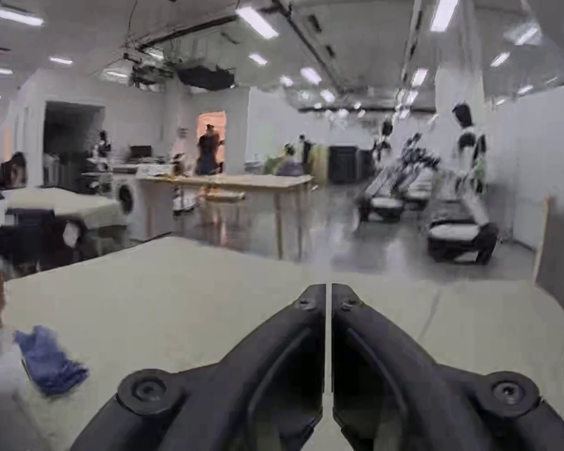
between the surface at 155,216 and the surface at 199,72 which is further from camera
surface at 199,72
How far away from the viewer does the surface at 513,276 sit? (Unit: m) Digits only.
1.56
Can you tell how far the surface at 359,239 is from the camera? (Unit: m) Digits only.
2.99
